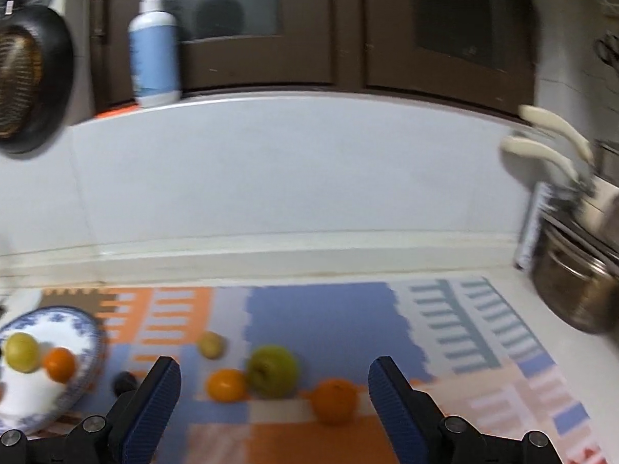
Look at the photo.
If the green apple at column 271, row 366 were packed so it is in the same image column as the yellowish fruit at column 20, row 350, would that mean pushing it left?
Yes.

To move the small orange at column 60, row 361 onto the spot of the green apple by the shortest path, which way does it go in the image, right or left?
Right.

